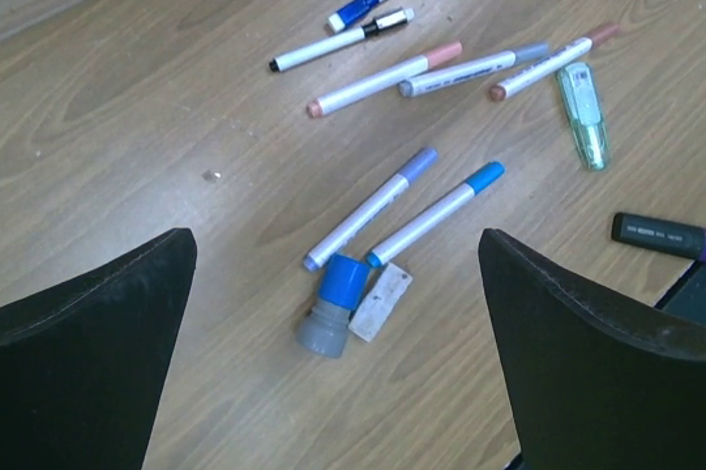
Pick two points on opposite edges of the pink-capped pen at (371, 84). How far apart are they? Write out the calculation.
Physical span ≈ 12.4 cm
Endpoints: (308, 112), (461, 47)
Apparent span = √((461 - 308)² + (112 - 47)²) = 166 px
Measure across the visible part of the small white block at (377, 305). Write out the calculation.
Physical span ≈ 5.5 cm
Endpoints: (357, 336), (401, 269)
Apparent span = √((401 - 357)² + (336 - 269)²) = 80 px
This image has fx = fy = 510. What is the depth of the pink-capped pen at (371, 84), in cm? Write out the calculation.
Distance = focal length × physical span / apparent span = 510 × 12.4 / 166 = 38.1 cm
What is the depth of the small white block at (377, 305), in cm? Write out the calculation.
Distance = focal length × physical span / apparent span = 510 × 5.5 / 80 = 35.1 cm
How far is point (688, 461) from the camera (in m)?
0.061
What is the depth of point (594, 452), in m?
0.079
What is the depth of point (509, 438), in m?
0.381
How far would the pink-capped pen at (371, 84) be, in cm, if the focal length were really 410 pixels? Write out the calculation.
Distance = focal length × physical span / apparent span = 410 × 12.4 / 166 = 30.6 cm
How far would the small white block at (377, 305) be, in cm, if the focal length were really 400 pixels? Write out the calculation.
Distance = focal length × physical span / apparent span = 400 × 5.5 / 80 = 27.5 cm
